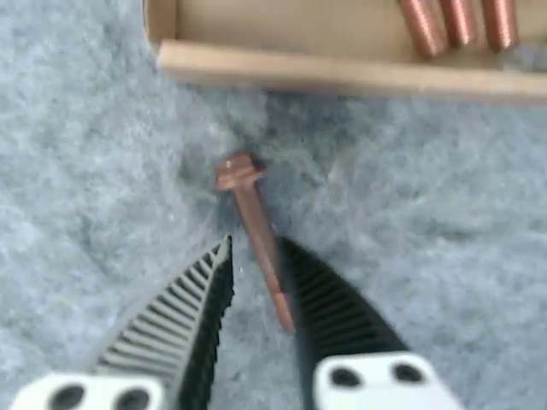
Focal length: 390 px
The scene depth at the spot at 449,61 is 14.0cm.
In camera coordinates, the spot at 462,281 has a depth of 16.2cm.
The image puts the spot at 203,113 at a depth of 14.0cm.
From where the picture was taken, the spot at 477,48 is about 14.3cm away.
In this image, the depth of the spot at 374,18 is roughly 14.0cm.
